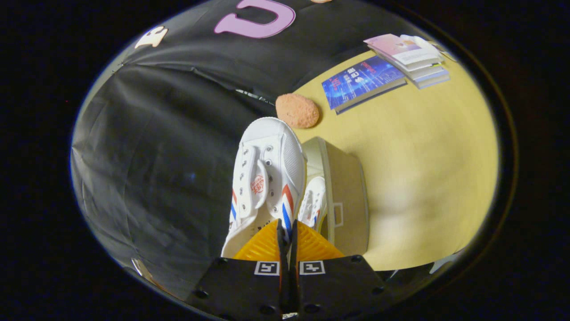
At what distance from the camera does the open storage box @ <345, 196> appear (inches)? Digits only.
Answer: 8.3
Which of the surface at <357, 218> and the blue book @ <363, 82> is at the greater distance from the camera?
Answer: blue book @ <363, 82>
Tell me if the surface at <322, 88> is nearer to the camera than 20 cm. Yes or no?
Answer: no
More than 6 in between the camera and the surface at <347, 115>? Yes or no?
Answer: yes
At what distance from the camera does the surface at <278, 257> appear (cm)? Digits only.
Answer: 7.9
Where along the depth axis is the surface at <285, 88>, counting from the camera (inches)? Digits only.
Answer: 27.4
